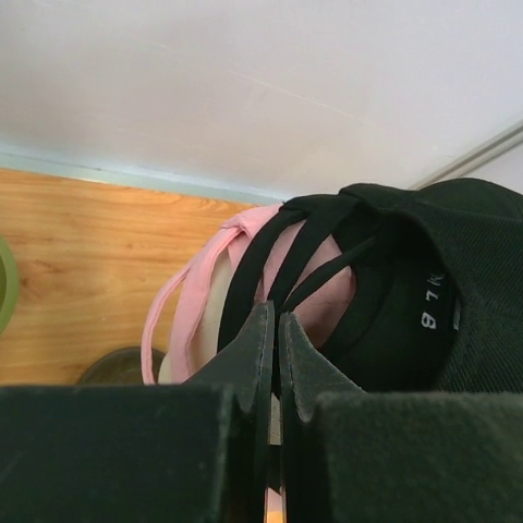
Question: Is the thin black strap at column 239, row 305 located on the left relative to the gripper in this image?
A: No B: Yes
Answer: B

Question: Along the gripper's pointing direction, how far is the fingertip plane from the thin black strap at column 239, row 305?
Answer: 0.014 metres

